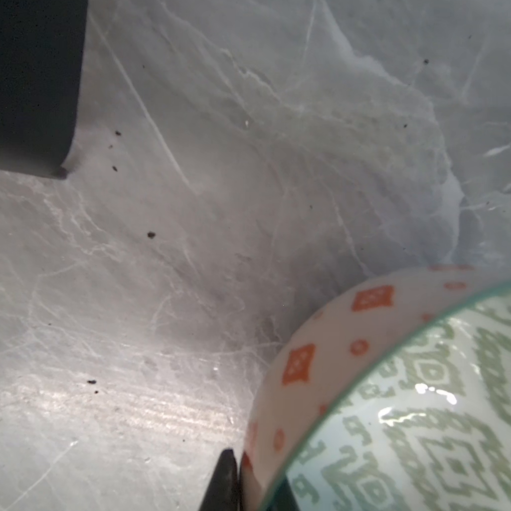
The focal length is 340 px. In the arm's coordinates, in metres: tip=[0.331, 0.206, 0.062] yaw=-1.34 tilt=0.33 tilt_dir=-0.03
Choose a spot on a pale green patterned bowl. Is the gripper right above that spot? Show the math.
Pale green patterned bowl: pixel (453, 425)
Spot straight below the gripper: (233, 383)
Gap right in the picture ≈ 0.081 m
Gap up in the picture ≈ -0.008 m
Picture right, in the arm's axes = (cos(yaw), sin(yaw)) = (cos(-1.34), sin(-1.34)) = (0.229, -0.973)
Picture up, in the arm's axes = (-sin(yaw), cos(yaw)) = (0.973, 0.229)
Move = gap right · picture right + gap up · picture up = 0.081 · (0.229, -0.973) + (-0.008) · (0.973, 0.229) = (0.011, -0.081) m
New position = tip + move = (0.331, 0.206) + (0.011, -0.081) = (0.342, 0.125) m
Length of the move = √(0.011² + (-0.081)²) = 0.082 m
Lined up (within 0.02 m)? 0.082 ≥ 0.02, so no
